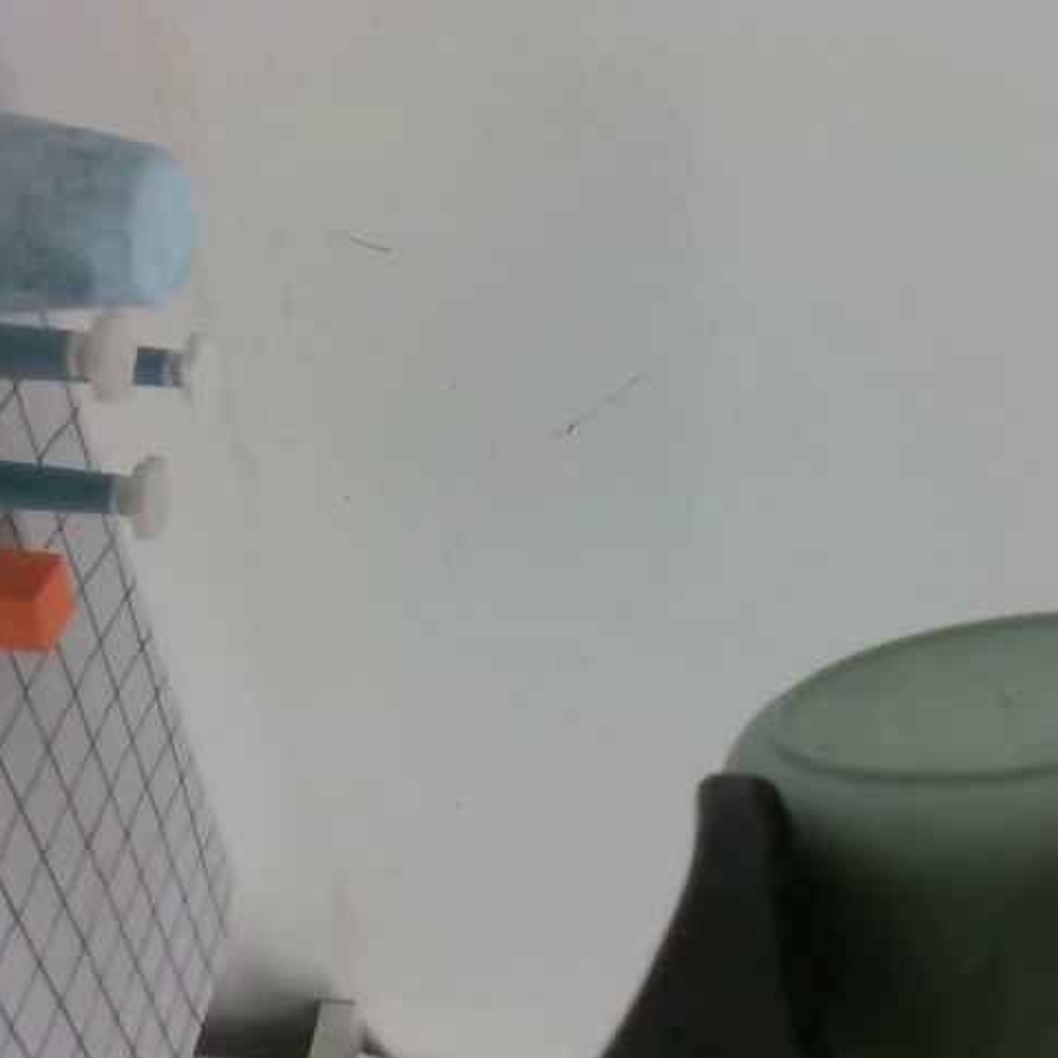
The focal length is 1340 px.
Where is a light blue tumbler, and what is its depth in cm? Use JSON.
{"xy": [47, 211], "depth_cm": 49.0}
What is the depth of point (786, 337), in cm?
68.5
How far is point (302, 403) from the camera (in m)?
0.737
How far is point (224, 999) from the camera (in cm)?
115.4
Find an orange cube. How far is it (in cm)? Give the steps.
Location: (18, 600)
Edges: (15, 652), (23, 550)
Size in pixels = √((23 − 15)² + (652 − 550)²) = 102 px
Actual size ≈ 5.1 cm
Depth = focal length × actual size ÷ size in pixels = 1340 × 5.1 ÷ 102 = 67.0 cm
